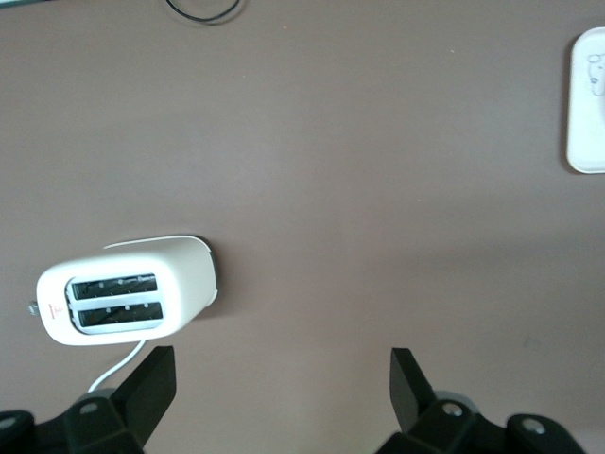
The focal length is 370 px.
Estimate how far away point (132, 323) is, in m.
0.532
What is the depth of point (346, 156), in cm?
62.3
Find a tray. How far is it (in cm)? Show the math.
Pixel: (588, 113)
Edge pixels: (585, 32), (585, 173)
Span in the image = 173 - 32 = 141 px
True span: about 21.7 cm
Distance from the camera = focal length * true span / span in the image = 370 * 21.7 / 141 = 56.9 cm
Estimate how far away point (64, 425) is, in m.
0.098
